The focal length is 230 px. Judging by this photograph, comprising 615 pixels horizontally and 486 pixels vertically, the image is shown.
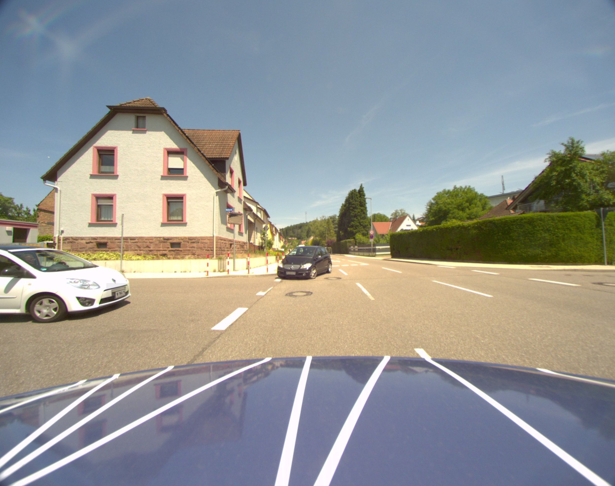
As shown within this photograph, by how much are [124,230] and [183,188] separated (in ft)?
13.5

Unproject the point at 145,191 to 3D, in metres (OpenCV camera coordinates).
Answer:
(-9.52, -3.03, 13.60)

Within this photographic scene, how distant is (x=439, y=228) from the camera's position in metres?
17.4

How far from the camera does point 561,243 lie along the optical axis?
41.8 feet

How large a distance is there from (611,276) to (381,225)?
5520 cm

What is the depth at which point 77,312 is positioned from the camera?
454cm

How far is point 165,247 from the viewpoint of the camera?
44.4 ft

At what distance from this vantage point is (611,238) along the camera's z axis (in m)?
12.7

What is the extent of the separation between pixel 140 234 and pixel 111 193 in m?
2.90

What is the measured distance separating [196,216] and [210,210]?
88 centimetres

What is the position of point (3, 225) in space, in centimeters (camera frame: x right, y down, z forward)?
(-2047, -121, 1570)

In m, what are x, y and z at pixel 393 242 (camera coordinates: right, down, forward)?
(9.31, -0.08, 24.80)

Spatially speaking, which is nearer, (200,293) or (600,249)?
(200,293)

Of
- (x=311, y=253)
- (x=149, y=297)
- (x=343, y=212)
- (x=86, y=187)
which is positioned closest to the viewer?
(x=149, y=297)

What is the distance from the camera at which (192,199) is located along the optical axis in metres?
13.7

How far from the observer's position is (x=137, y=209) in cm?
1354

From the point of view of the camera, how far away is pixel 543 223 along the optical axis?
13.0 meters

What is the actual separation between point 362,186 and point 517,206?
27.4m

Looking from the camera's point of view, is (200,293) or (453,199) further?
(453,199)

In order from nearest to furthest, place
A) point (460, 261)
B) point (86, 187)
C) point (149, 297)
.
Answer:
point (149, 297) < point (86, 187) < point (460, 261)

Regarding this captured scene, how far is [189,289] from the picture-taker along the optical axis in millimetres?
8761

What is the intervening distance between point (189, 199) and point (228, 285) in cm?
707
